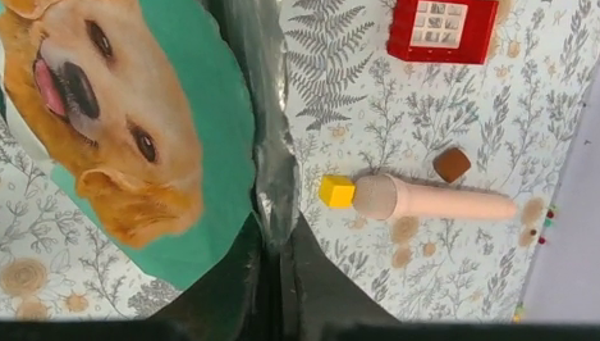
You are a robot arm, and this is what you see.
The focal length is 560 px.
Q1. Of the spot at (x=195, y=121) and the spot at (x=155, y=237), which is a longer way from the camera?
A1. the spot at (x=155, y=237)

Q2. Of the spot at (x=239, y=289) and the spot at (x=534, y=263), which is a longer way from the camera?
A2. the spot at (x=534, y=263)

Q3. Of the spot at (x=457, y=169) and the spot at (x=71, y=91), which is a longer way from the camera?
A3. the spot at (x=457, y=169)

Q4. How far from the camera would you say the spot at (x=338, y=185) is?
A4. 22.0 inches

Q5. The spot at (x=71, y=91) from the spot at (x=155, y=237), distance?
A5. 2.4 inches

